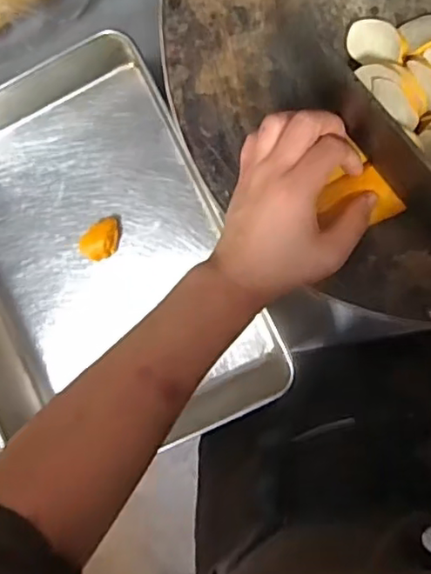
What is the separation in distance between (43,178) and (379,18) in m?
0.35

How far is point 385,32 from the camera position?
1.409ft

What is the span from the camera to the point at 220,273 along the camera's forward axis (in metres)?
0.42

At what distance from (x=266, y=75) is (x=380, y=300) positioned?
20.3 cm

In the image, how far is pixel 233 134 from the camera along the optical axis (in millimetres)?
480

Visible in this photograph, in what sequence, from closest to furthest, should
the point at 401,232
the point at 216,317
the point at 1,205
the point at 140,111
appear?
the point at 216,317 → the point at 401,232 → the point at 140,111 → the point at 1,205

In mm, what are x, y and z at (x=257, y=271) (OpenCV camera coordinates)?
(28, -11, 412)

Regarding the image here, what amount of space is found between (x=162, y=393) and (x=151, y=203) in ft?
0.79

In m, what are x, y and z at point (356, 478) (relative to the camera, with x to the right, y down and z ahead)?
(0.087, 0.113, 0.397)

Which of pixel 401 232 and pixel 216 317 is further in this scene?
pixel 401 232

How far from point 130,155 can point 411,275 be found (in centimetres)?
28.2

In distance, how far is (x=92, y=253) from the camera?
0.59m

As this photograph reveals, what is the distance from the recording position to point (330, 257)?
1.371 feet

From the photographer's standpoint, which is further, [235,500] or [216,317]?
[235,500]

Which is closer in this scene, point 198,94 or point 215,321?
point 215,321

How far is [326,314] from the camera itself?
57.2cm

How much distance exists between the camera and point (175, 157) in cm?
56.6

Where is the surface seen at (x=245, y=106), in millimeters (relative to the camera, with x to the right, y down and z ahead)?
(23, -146, 474)

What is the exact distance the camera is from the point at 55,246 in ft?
2.03

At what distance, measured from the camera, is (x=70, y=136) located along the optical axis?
58.1 cm

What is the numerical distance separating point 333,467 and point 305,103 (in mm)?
264

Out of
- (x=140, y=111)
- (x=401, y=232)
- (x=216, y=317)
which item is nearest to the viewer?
(x=216, y=317)

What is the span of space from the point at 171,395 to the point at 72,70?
0.36 metres
